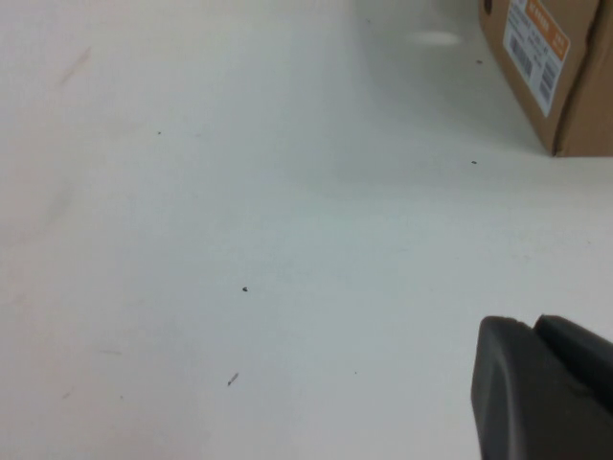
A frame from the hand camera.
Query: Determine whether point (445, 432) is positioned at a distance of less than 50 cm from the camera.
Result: Yes
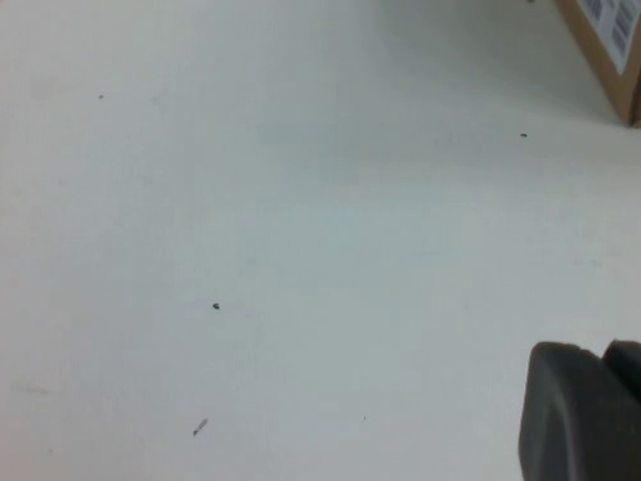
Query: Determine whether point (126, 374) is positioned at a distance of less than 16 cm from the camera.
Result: No
